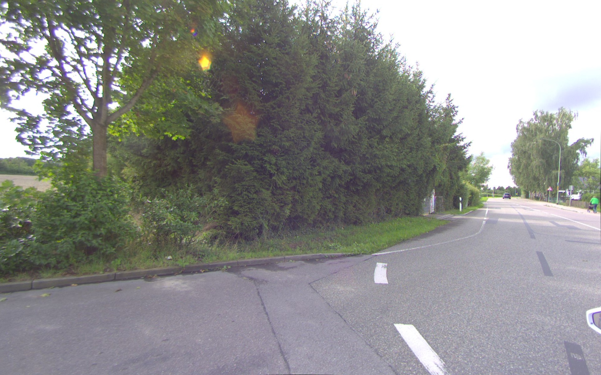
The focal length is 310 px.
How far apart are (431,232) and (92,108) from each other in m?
10.5

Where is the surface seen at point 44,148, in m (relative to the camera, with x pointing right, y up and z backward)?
(-4.37, 0.67, -5.20)

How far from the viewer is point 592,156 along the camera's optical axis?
57.5 meters

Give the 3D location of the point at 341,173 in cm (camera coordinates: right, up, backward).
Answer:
(128, 51, -1016)

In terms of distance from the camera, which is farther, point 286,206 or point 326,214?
point 326,214

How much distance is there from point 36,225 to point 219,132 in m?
4.93

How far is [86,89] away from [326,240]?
6.59 meters

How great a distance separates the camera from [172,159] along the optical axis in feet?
33.9

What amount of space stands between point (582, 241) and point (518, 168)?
7348 centimetres

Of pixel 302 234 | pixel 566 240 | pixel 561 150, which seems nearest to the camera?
pixel 302 234

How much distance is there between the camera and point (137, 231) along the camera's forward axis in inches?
233

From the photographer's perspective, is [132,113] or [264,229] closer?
[132,113]

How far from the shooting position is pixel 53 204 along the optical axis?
5169 mm

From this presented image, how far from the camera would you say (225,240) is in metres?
7.56

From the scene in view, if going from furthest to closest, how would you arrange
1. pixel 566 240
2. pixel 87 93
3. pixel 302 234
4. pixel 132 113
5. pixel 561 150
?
pixel 561 150
pixel 566 240
pixel 302 234
pixel 132 113
pixel 87 93

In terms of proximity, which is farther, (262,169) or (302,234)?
(302,234)

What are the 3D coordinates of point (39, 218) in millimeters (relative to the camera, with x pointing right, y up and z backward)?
(-4185, -439, -4896)

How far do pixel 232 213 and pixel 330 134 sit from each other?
12.2 ft

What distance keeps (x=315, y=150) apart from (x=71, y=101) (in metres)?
5.68

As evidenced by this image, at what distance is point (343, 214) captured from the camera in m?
11.2

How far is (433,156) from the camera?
16.6m

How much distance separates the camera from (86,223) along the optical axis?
5111 mm

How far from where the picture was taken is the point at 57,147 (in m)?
5.71
